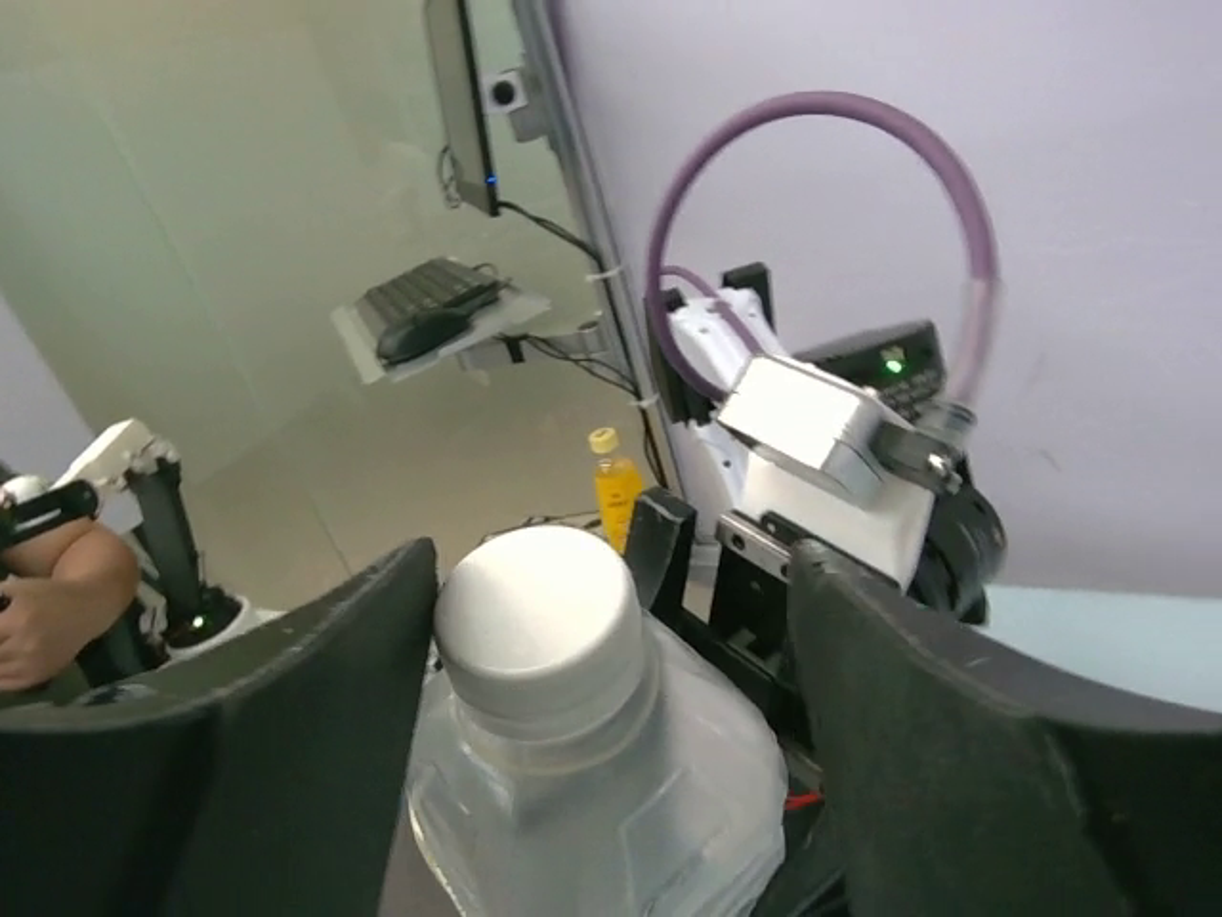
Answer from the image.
If pixels are streamed from the bottom row upward, does the small orange bottle located at (617, 478) arrive before the white cap located at (541, 625)? -> No.
Which of the small orange bottle located at (617, 478) or the white cap located at (541, 625) leaves more empty space between itself and the bottom of the image? -> The small orange bottle.
